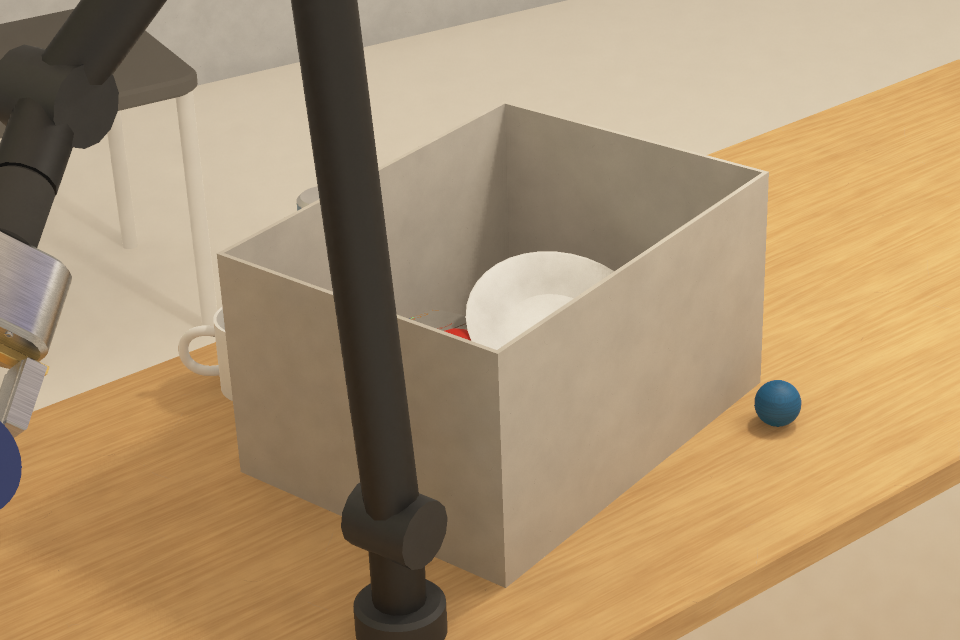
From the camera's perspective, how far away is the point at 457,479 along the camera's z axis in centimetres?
158.5

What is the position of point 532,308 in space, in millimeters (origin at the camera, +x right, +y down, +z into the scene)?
(49, -11, 1850)

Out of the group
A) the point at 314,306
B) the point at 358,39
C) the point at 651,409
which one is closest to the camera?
the point at 358,39

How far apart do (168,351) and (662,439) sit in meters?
1.651

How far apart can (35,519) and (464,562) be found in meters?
0.386

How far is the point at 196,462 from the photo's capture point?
5.853ft

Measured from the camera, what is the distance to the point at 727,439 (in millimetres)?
1787

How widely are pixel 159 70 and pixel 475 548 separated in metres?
1.687

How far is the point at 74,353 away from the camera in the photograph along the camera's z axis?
3.256 m

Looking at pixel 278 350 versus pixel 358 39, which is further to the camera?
pixel 278 350

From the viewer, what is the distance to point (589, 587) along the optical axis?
62.95 inches

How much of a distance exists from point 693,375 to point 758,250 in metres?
0.134

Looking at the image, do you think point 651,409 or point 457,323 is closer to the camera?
point 651,409

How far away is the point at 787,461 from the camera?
1752mm

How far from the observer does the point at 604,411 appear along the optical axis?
165.1 centimetres

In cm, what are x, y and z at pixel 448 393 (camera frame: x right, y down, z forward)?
(-2.5, 5.8, 154.9)

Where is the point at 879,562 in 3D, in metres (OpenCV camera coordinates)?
(0.543, 0.330, 2.672)

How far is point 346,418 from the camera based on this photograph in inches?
64.65

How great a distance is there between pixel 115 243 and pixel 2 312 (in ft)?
8.205

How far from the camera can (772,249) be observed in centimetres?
211.7

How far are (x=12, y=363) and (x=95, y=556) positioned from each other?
52.3 cm

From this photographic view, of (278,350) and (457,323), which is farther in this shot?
(457,323)

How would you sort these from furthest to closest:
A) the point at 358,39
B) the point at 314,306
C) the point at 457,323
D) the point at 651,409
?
1. the point at 457,323
2. the point at 651,409
3. the point at 314,306
4. the point at 358,39
